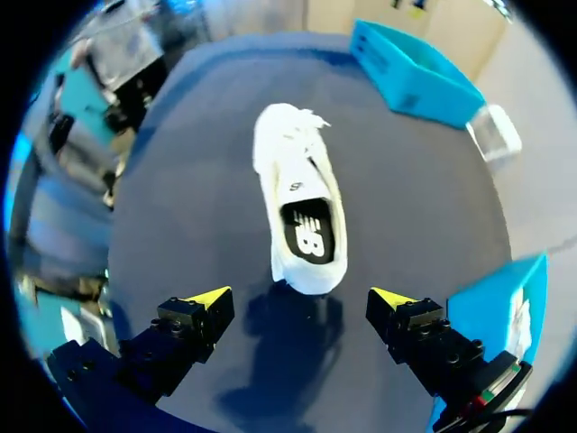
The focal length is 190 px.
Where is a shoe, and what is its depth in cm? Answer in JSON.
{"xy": [291, 164], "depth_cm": 19.4}
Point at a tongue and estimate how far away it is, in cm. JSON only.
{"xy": [301, 184], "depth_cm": 18.3}
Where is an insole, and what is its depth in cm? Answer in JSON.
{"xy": [309, 234], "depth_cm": 22.8}
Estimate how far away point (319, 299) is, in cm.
24.2
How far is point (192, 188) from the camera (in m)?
0.279
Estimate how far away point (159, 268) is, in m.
0.239
